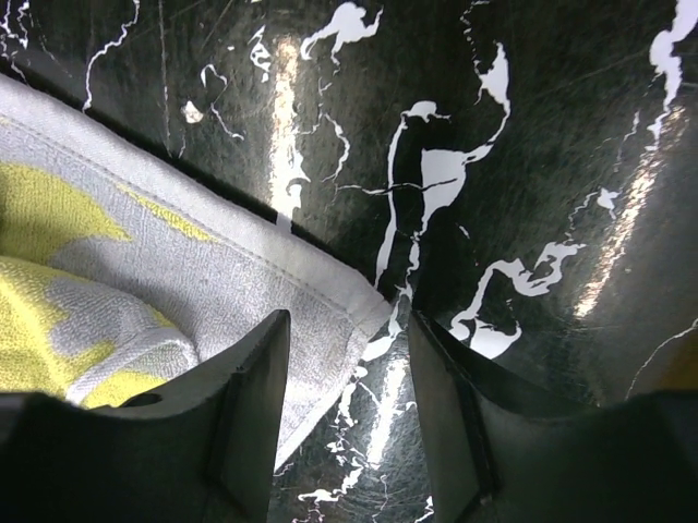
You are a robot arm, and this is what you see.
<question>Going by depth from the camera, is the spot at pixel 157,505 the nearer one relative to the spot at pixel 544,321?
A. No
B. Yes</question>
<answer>B.</answer>
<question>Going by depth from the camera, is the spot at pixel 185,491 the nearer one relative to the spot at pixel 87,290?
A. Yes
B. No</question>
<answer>A.</answer>
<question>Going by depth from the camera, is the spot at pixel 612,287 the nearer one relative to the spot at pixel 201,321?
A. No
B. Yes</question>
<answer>B.</answer>
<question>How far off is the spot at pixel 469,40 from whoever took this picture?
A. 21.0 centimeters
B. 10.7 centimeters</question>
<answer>B.</answer>
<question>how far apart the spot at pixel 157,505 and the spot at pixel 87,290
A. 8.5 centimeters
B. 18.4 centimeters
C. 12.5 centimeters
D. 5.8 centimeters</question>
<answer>C.</answer>
